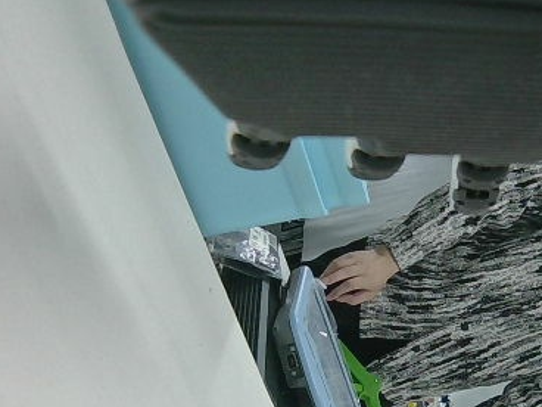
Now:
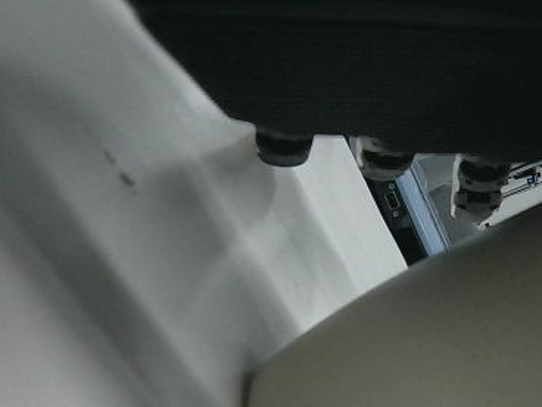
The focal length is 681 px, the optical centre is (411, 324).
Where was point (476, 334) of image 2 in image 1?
out of view
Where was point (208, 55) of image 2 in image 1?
on the gripper
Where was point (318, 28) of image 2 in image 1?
on the gripper
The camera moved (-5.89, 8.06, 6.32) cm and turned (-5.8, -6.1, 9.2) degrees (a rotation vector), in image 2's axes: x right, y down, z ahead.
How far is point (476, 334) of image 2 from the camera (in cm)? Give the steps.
In image 1: out of view, so can't triangulate
Estimated depth ≈ 11.6 cm
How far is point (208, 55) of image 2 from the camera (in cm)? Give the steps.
In image 1: it moves with the camera, so can't triangulate
Estimated depth ≈ 8.0 cm
